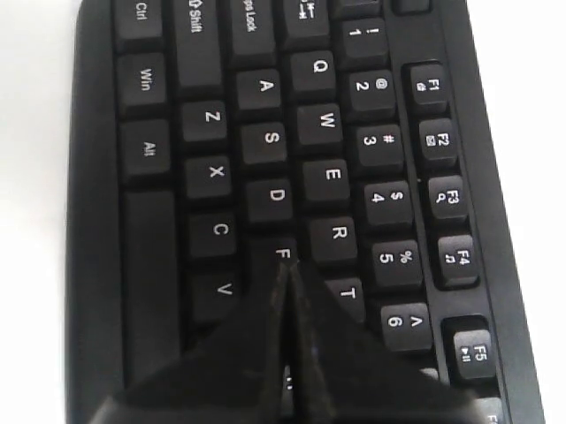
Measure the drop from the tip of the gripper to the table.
31 mm
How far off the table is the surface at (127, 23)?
16 mm
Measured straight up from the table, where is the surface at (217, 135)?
18 mm
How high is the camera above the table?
154 mm
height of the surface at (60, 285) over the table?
0 mm
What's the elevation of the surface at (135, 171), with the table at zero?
17 mm
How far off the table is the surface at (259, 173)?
17 mm
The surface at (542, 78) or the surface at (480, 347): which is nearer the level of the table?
the surface at (542, 78)
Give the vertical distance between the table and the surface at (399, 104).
17 mm
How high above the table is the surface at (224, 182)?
18 mm
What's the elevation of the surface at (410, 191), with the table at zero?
19 mm
